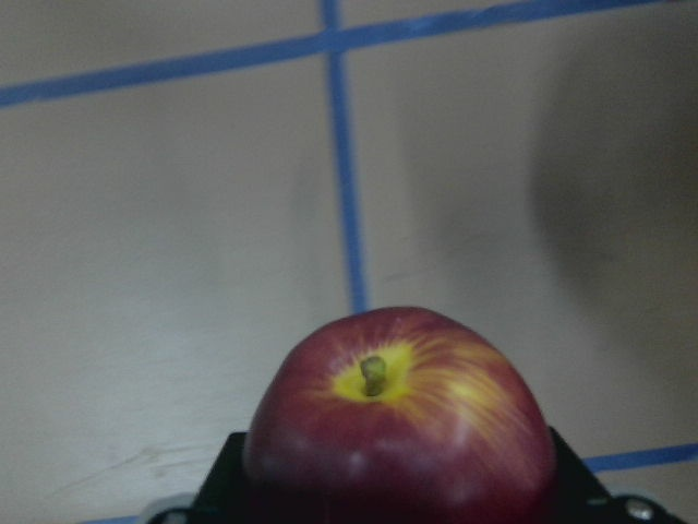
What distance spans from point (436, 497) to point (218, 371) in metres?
0.190

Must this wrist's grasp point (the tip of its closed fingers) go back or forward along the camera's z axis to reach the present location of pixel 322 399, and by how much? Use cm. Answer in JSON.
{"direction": "back", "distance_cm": 2.7}

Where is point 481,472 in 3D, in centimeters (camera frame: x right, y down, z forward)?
(3.1, 5.0, 12.1)

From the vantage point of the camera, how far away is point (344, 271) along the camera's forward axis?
274 mm

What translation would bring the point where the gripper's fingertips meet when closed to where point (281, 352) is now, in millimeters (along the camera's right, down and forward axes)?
(-50, -8, 121)

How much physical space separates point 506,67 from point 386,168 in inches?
3.09

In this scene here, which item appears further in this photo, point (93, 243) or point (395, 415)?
point (93, 243)

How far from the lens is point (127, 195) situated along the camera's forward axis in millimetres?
271

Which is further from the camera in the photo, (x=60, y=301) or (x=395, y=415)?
(x=60, y=301)

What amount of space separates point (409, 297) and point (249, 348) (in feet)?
0.305

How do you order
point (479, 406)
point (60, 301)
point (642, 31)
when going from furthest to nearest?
1. point (60, 301)
2. point (642, 31)
3. point (479, 406)

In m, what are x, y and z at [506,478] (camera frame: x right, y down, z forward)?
(0.037, 0.051, 0.120)

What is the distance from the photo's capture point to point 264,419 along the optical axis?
137 millimetres

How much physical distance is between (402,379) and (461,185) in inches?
6.10

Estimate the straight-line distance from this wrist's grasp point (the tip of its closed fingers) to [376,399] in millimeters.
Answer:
35

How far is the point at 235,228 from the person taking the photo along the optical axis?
0.891ft

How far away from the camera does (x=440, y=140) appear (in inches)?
10.35

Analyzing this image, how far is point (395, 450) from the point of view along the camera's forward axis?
124 millimetres

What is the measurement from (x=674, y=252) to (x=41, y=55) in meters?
0.347

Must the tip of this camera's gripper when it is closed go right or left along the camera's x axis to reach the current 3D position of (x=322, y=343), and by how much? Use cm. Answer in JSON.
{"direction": "left", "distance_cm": 2.0}

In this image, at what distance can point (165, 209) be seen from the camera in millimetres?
271

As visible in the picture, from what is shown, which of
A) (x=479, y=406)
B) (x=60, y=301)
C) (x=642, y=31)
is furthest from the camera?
(x=60, y=301)

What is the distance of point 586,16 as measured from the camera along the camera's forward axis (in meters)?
0.252

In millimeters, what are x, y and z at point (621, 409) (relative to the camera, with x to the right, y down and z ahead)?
(151, 83, 283)

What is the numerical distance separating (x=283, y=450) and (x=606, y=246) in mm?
215

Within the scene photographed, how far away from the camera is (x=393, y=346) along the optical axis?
14.2cm
